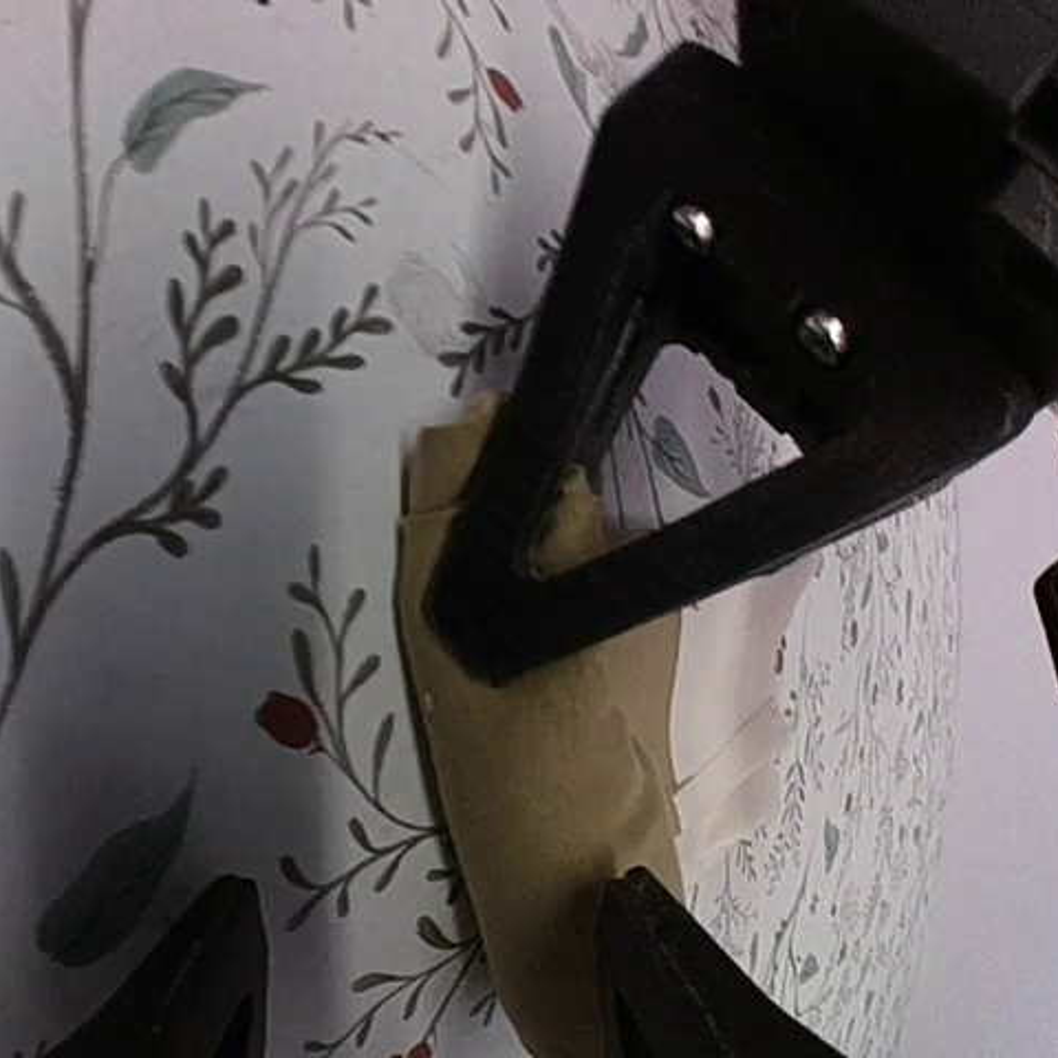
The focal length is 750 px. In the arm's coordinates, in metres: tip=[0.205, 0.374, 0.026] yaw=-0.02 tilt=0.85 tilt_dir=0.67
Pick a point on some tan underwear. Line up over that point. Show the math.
Tan underwear: at (549, 772)
Going straight down, the gripper lands at: (348, 868)
Gap right in the picture ≈ 0.019 m
Gap up in the picture ≈ 0.017 m
Picture right, in the arm's axes = (cos(yaw), sin(yaw)) = (cos(-0.02), sin(-0.02)) = (1.000, -0.020)
Picture up, in the arm's axes = (-sin(yaw), cos(yaw)) = (0.020, 1.000)
Move = gap right × picture right + gap up × picture up = 0.019 × (1.000, -0.020) + 0.017 × (0.020, 1.000) = (0.019, 0.017) m
Target = tip + move = (0.205, 0.374) + (0.019, 0.017) = (0.224, 0.391) m
Length of the move = √(0.019² + 0.017²) = 0.025 m
Lined up to begin with (within 0.02 m)? 0.025 ≥ 0.02, so no
